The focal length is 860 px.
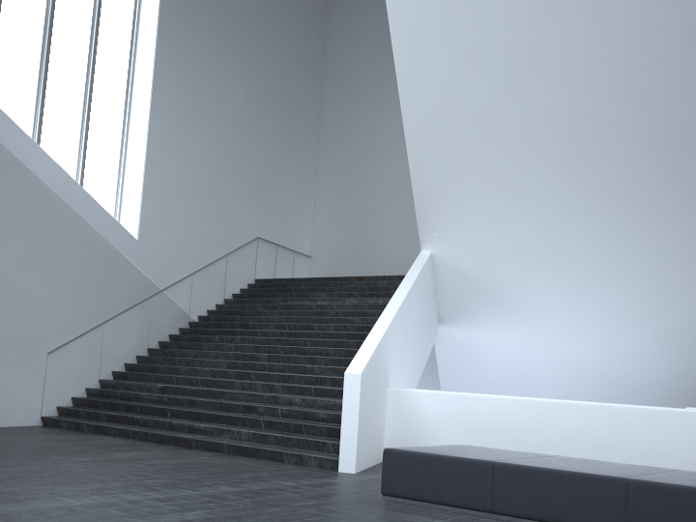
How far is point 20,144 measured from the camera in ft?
47.5

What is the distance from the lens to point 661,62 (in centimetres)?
1076

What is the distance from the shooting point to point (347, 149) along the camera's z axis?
2529 centimetres

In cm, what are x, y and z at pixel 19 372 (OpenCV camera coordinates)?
(-559, 190, 1449)

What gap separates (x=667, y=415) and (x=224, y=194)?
1308 centimetres

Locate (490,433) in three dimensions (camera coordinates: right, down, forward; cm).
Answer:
(193, 233, 1160)

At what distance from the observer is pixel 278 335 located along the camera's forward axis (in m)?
17.2

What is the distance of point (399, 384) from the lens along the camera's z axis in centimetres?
1376

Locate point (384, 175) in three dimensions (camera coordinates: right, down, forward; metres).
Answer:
(1.02, -2.42, 24.31)

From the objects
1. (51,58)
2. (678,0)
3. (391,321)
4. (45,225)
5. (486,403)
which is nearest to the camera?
(678,0)

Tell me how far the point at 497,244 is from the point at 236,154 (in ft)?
27.9

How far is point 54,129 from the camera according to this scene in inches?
636

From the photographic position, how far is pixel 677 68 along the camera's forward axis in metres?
10.7

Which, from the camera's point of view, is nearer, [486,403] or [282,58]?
[486,403]

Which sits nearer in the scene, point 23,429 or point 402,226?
point 23,429

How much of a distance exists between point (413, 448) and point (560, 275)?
24.3ft

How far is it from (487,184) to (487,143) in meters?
0.90

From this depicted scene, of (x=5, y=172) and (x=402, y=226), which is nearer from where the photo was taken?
(x=5, y=172)

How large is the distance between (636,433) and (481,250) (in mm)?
5859

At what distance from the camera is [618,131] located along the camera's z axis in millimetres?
11928

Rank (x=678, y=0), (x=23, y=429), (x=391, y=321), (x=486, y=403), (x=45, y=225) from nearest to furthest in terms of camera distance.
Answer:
1. (x=678, y=0)
2. (x=486, y=403)
3. (x=391, y=321)
4. (x=23, y=429)
5. (x=45, y=225)

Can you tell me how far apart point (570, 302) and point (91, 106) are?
32.9ft

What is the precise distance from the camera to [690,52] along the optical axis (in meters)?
10.4
